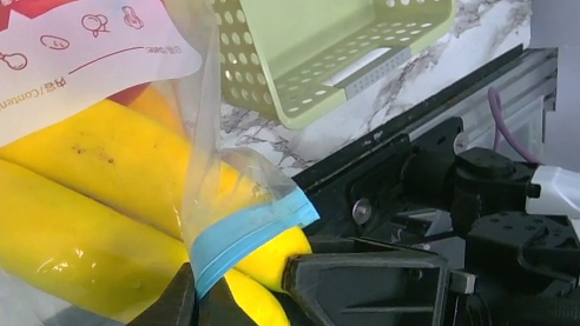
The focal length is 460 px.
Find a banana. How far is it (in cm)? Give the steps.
Location: (81, 252)
Edge pixels: (32, 284), (75, 193)
Size in the image = sqrt((75 - 32)**2 + (284 - 193)**2) = 101 px
Physical size ~ 3.3 cm
Depth = focal length * physical size / size in the image = 460 * 3.3 / 101 = 15.0 cm
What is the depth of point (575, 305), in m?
0.26
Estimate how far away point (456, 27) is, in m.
0.53
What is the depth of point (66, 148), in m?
0.15
